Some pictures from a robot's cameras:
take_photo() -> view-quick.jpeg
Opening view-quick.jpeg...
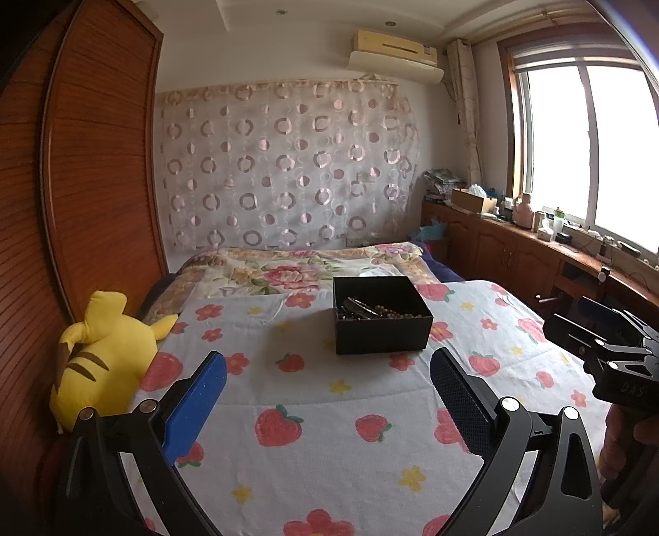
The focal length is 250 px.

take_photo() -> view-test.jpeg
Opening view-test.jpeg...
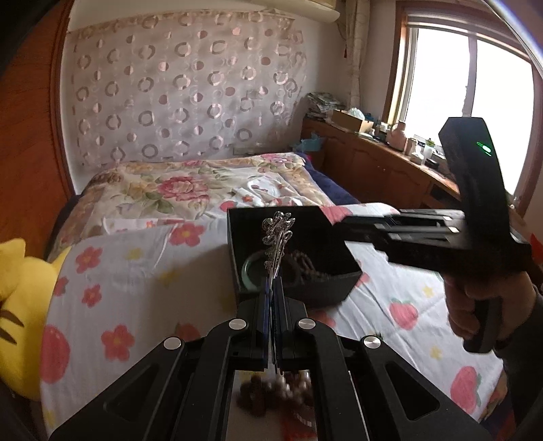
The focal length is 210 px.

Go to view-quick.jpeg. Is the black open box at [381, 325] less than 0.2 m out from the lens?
Nope.
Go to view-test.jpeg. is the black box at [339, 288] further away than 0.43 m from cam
Nope.
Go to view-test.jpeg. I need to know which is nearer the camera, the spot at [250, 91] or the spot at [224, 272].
Looks like the spot at [224, 272].
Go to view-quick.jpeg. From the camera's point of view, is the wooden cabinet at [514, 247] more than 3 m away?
Nope.
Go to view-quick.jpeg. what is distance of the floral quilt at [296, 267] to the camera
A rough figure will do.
Around 1.3 m.
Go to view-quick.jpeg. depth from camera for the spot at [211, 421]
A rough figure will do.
0.2 m or so.
